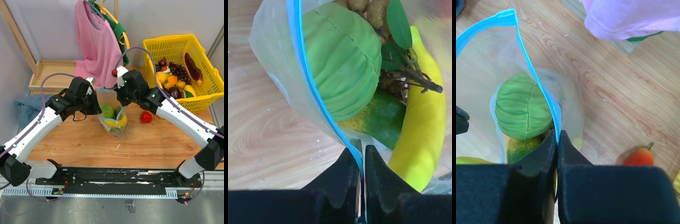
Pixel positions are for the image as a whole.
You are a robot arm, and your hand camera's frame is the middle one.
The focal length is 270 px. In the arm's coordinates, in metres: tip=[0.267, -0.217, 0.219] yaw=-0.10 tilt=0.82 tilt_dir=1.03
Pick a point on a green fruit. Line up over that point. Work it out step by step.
Green fruit: pixel (342, 62)
Spot straight below the gripper: (295, 106)
Offset right in the picture ≈ 0.001 m
Offset up in the picture ≈ 0.048 m
Picture right, in the arm's axes = (cos(yaw), sin(yaw)) = (cos(-0.10), sin(-0.10)) = (0.995, -0.100)
Picture up, in the arm's axes = (-sin(yaw), cos(yaw)) = (0.100, 0.995)
Move = offset right * picture right + offset up * picture up = 0.001 * (0.995, -0.100) + 0.048 * (0.100, 0.995) = (0.006, 0.048) m
Goal = tip + move = (0.267, -0.217) + (0.006, 0.048) = (0.273, -0.169) m
Length of the move = sqrt(0.006^2 + 0.048^2) = 0.048 m
Lined up before the move (within 0.02 m)? 0.048 >= 0.02, so no
